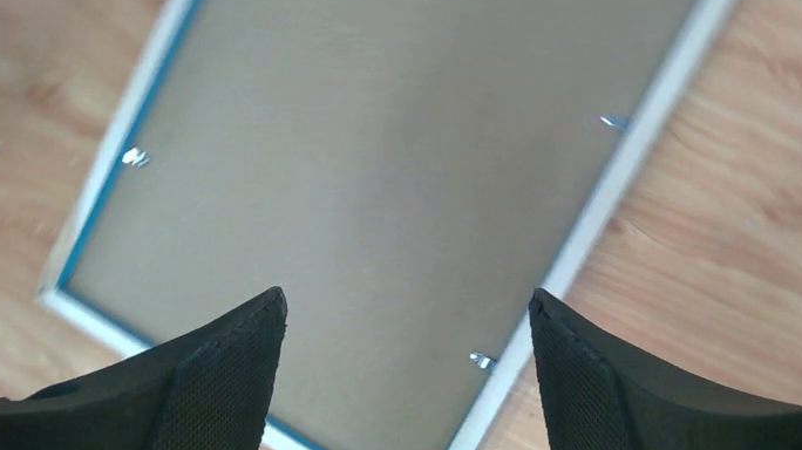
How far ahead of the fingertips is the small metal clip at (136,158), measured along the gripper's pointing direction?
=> 0.204 m.
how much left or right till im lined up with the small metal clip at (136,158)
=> Left by 0.213 m.
